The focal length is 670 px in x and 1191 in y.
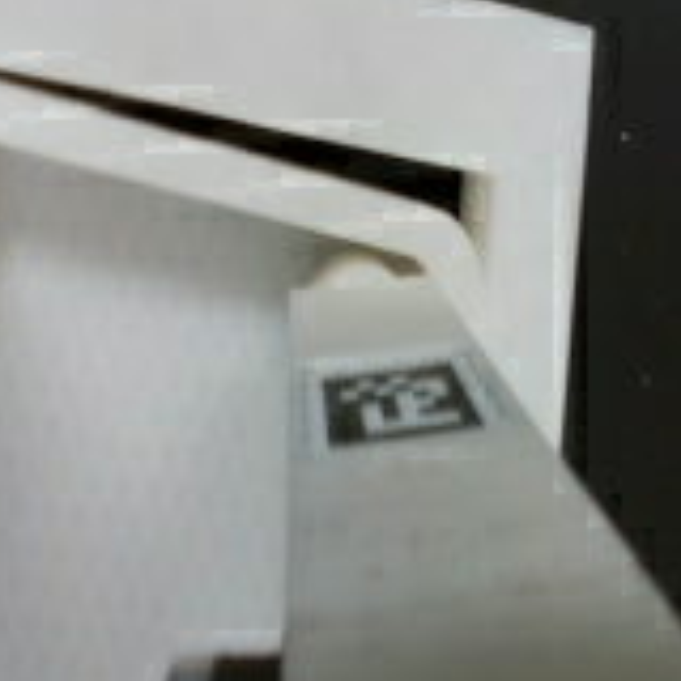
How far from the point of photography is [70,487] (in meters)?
0.172

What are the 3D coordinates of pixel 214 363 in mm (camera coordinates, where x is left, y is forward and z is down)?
(31, 172, 3)

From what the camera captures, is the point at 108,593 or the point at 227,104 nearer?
the point at 227,104

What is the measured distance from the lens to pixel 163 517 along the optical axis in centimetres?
17.4

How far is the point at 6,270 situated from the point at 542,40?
12.7 centimetres

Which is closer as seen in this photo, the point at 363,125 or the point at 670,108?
the point at 363,125

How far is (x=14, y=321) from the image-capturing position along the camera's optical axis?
0.167 m

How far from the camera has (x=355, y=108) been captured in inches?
5.62

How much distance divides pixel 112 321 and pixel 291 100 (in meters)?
0.058

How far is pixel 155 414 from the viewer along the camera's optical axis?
0.563ft

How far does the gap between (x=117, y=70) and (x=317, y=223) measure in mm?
43

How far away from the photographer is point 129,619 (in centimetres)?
17.6

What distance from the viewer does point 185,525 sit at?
175 millimetres

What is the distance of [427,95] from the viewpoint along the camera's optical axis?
0.470 feet

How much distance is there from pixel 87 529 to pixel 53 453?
1.3 cm

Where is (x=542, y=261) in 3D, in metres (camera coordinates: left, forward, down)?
(-0.045, 0.147, -0.010)

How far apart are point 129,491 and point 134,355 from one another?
0.064 ft

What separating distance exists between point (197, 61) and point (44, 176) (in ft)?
0.156

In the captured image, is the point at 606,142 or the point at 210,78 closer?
the point at 210,78

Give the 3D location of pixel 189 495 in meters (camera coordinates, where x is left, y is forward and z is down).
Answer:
(0.038, 0.174, 0.022)

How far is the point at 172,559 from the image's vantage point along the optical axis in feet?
0.576
